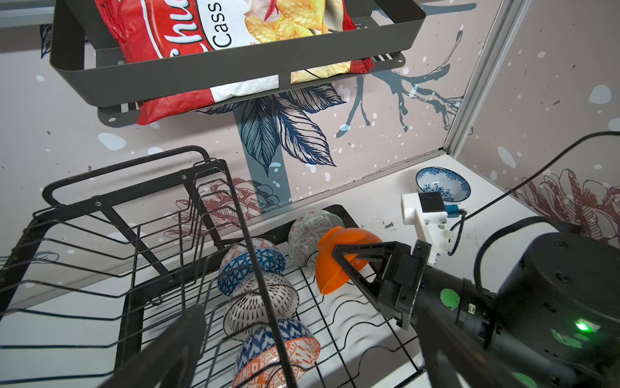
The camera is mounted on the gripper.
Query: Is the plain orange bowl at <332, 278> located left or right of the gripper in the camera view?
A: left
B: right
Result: B: right
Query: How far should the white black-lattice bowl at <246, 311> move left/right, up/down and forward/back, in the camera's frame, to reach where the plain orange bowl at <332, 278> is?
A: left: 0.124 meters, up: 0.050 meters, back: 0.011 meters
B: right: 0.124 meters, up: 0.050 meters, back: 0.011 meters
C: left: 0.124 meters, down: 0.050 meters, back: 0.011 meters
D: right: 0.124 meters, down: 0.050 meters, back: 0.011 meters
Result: B: right: 0.124 meters, up: 0.050 meters, back: 0.011 meters
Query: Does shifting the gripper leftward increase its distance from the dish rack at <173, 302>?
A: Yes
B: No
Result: B: No
